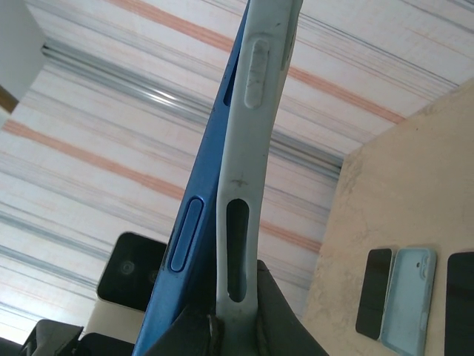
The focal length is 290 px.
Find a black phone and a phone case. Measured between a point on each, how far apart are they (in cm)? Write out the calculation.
Black phone: at (378, 267), depth ≈ 50.4 cm
Phone case: at (409, 300), depth ≈ 41.7 cm
Difference across the image ≈ 2.0 cm
Depth difference = 50.4 − 41.7 = 8.7 cm
Total distance = √(difference across the image² + depth difference²) = √(2.0² + 8.7²) = 8.9 cm
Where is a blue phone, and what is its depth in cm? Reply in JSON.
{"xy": [191, 245], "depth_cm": 7.9}
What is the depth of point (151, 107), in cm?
87.6
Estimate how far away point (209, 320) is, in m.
0.063
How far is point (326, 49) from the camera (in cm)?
52.9
